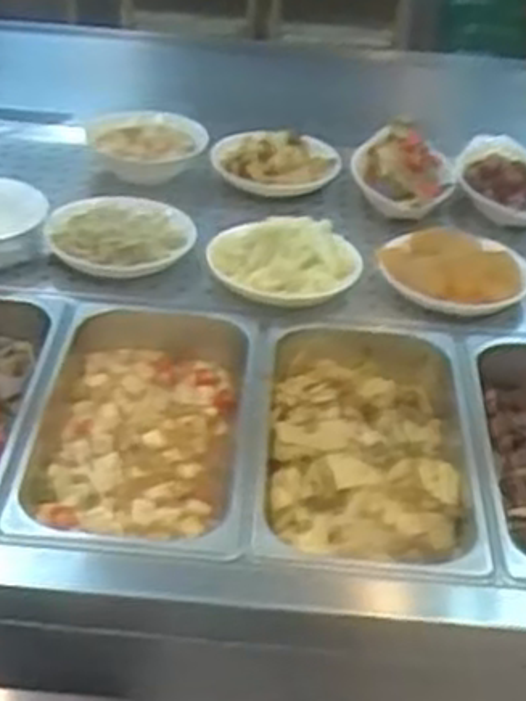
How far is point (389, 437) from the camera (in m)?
0.942
